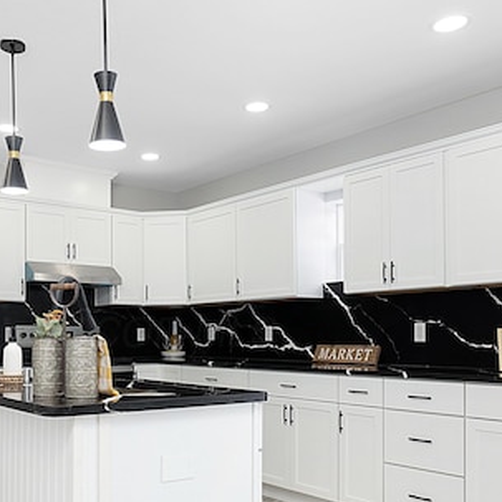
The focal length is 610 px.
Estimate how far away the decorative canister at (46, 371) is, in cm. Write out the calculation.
Edges: (48, 336), (48, 398)
Actual span ~ 22.7 cm
Span in pixels = 398 - 336 = 62 px
Depth = focal length * actual span / span in pixels = 610 * 22.7 / 62 = 223.3 cm
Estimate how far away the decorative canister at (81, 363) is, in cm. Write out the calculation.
Edges: (80, 335), (81, 399)
Actual span ~ 22.4 cm
Span in pixels = sqrt((81 - 80)**2 + (399 - 335)**2) = 64 px
Depth = focal length * actual span / span in pixels = 610 * 22.4 / 64 = 213.5 cm
